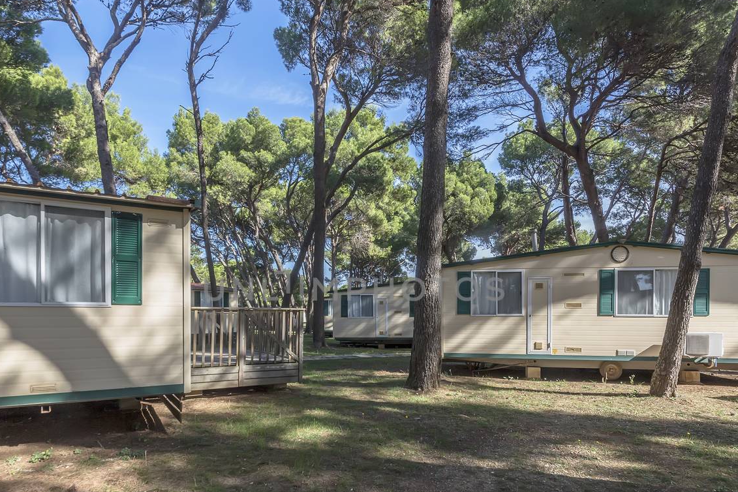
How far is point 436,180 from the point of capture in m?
7.50

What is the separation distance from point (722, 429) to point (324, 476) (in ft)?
15.9

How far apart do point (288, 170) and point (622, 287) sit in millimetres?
13555

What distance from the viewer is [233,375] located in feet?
20.2

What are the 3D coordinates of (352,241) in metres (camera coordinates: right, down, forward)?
(-0.86, -0.12, 21.70)

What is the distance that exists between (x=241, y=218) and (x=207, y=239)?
701 centimetres

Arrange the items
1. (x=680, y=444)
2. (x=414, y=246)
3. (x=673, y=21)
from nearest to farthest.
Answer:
(x=680, y=444) → (x=673, y=21) → (x=414, y=246)

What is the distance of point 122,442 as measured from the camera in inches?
173

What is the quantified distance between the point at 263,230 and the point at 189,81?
8.34m

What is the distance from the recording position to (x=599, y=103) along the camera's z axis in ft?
41.0

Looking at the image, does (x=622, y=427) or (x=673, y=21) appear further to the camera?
(x=673, y=21)

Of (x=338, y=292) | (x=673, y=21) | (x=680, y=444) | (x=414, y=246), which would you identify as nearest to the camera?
(x=680, y=444)

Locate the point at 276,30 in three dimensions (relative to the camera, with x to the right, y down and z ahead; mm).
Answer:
(-3018, -6885, 14692)

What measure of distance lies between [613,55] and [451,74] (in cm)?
411

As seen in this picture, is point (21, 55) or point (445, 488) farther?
point (21, 55)

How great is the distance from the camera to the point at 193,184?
17.3 m

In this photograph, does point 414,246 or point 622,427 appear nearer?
point 622,427

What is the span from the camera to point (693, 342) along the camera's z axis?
25.7ft

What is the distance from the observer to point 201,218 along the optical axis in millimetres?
17848

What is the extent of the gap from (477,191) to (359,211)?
5674mm

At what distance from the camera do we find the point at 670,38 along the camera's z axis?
1066 centimetres

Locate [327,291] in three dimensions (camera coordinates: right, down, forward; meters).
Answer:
(-2.09, 2.34, 21.53)

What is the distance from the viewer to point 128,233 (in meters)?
4.70
